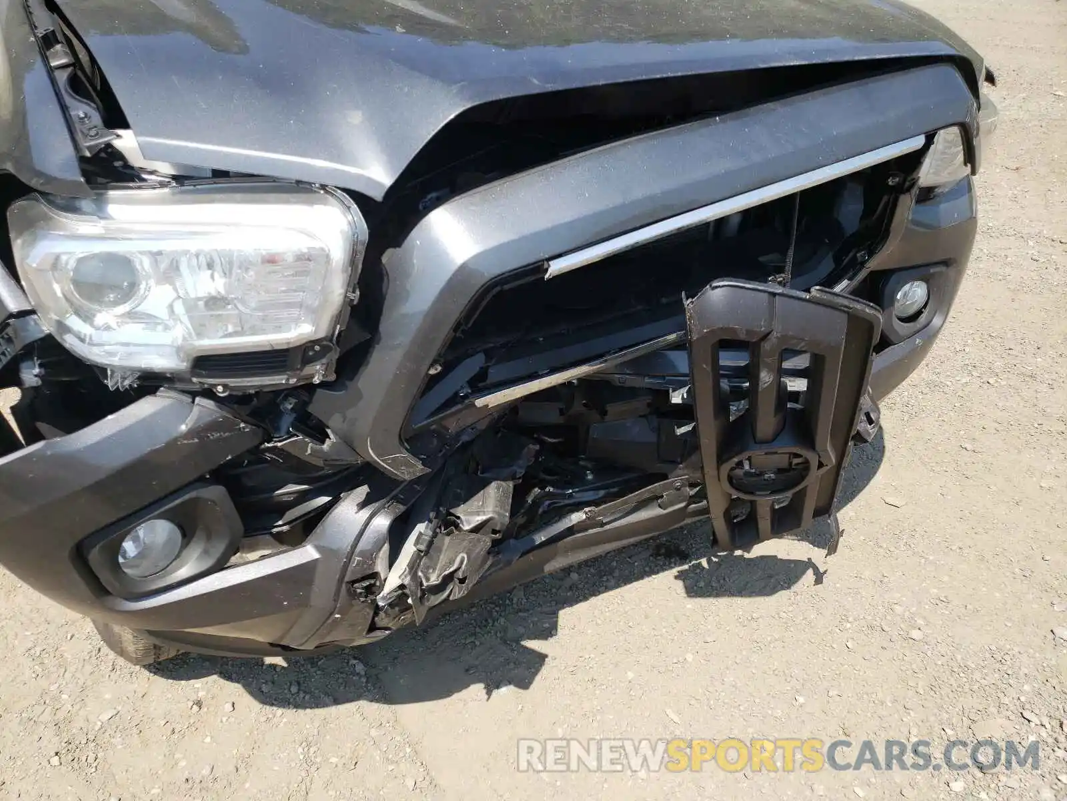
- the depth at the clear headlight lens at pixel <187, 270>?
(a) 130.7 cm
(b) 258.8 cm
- (a)
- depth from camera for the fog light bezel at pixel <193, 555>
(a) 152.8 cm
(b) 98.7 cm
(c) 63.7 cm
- (a)
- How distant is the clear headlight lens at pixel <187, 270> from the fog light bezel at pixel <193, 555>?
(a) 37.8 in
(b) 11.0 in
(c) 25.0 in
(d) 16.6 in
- (d)
